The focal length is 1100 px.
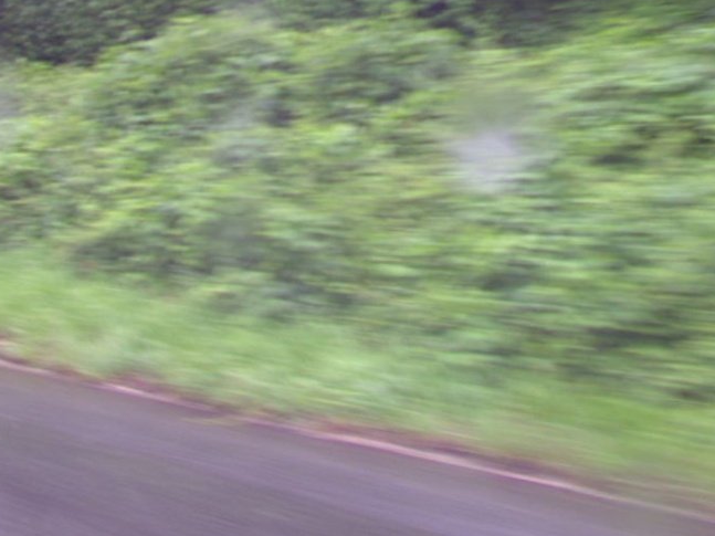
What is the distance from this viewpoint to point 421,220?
23.8 ft

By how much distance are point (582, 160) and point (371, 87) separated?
229 centimetres

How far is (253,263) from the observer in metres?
7.33

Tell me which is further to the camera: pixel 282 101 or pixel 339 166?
pixel 282 101

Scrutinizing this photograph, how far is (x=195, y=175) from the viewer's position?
26.8 ft

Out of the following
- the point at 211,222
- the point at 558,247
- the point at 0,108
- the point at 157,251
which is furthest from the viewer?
the point at 0,108

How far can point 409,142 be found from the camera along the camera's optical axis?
342 inches

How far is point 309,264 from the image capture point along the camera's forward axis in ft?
22.1

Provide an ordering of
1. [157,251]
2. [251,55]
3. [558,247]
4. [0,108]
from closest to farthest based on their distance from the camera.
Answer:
[558,247] < [157,251] < [251,55] < [0,108]

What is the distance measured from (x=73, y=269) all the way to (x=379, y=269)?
9.20 feet

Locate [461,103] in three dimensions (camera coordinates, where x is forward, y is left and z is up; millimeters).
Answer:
(8553, -797, 1240)

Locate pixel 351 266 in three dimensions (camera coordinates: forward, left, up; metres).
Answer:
(6.68, 0.04, 0.01)

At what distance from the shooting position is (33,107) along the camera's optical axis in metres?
11.2

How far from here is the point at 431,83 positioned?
8714 millimetres

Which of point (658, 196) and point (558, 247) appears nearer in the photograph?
point (558, 247)

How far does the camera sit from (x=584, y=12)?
14444 mm

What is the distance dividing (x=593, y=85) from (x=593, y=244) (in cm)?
226

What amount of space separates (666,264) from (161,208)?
141 inches

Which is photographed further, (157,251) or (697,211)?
(157,251)

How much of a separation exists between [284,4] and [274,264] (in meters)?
9.05

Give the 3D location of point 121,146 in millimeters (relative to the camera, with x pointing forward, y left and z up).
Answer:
(9201, 2012, 988)

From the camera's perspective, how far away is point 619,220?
20.9ft

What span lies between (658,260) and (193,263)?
2.97 meters
